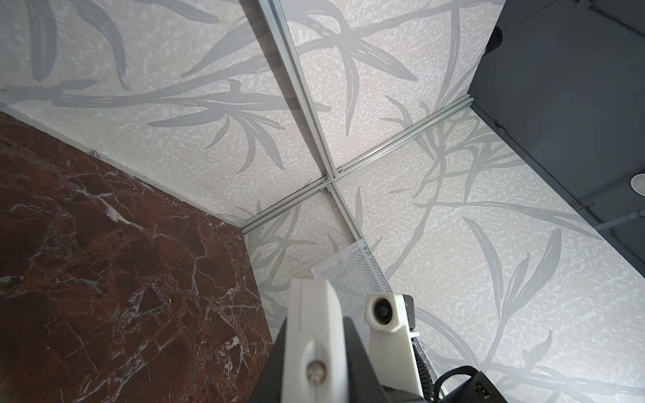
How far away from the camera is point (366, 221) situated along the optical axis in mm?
778

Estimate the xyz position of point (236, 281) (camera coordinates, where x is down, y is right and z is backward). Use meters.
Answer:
(0.209, -0.235, -0.626)

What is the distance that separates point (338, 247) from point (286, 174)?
289 mm

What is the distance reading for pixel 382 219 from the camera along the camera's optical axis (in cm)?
76.8

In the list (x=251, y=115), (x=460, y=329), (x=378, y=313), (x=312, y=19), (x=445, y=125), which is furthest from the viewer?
(x=445, y=125)

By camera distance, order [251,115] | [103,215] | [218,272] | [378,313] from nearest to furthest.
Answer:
[378,313]
[103,215]
[251,115]
[218,272]

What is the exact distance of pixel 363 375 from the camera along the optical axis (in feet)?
0.207

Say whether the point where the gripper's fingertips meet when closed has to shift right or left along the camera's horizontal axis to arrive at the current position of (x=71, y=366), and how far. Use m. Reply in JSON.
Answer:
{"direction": "left", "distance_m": 0.274}

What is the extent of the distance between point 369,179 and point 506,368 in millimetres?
609

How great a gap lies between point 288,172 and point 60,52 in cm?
51.0

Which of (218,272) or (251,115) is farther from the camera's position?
(218,272)

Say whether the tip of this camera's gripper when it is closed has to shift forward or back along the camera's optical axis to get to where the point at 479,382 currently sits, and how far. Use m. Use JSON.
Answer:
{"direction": "forward", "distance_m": 0.121}

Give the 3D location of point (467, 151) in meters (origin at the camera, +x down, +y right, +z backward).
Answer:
(-0.157, 0.506, -0.780)

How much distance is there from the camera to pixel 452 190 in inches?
29.46

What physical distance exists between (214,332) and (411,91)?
0.783 m

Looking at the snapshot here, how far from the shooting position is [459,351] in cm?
60.0

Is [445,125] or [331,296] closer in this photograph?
[331,296]

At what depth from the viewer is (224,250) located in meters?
0.644

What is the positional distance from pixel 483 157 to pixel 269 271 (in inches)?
32.14

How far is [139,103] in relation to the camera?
0.400 m

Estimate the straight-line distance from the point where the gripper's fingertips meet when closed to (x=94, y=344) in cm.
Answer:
34.8

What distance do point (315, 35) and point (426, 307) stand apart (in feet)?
2.301

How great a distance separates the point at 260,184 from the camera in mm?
731

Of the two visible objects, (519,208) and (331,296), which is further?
(519,208)

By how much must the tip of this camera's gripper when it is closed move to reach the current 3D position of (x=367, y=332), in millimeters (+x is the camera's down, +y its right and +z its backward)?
(298, 131, -547)

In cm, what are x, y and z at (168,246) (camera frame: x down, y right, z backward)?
(8.6, -30.9, -45.5)

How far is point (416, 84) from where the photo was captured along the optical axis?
26.71 inches
